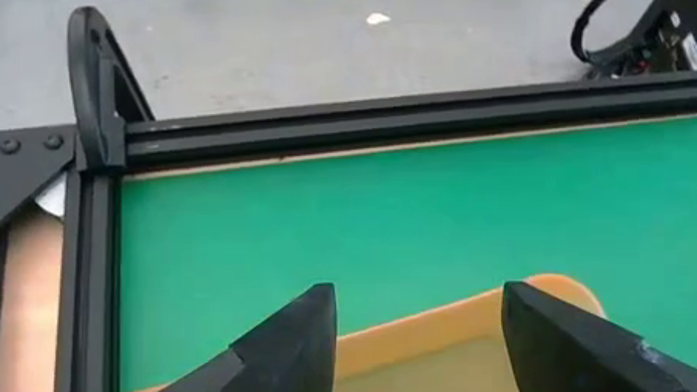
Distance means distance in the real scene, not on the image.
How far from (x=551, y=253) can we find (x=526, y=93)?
96 mm

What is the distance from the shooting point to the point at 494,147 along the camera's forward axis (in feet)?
0.97

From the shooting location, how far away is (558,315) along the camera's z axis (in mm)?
83

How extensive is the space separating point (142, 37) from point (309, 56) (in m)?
0.46

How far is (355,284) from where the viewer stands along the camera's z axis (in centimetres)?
25.4

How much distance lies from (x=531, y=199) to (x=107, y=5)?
1.54 meters

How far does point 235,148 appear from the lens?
275 mm

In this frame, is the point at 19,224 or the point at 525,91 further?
the point at 525,91

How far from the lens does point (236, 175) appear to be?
280 mm

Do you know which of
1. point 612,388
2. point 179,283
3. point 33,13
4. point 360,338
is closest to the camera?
point 612,388

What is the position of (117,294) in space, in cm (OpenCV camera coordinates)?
(-11.3, 4.8, 24.7)

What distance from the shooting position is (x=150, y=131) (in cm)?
27.3

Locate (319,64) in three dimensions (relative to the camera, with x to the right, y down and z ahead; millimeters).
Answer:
(-77, -361, 1406)

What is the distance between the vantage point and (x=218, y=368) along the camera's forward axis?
0.07 metres

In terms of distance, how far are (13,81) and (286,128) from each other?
1.38 meters

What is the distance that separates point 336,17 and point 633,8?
2.854 ft

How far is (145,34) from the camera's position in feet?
4.71

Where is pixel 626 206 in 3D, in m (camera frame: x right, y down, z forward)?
(0.161, 0.006, 0.280)

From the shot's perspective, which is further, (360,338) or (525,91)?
(525,91)

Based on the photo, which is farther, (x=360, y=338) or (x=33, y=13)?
(x=33, y=13)

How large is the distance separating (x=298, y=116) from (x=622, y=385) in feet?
0.78

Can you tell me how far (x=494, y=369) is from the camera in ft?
0.77

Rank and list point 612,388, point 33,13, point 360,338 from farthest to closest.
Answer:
point 33,13, point 360,338, point 612,388
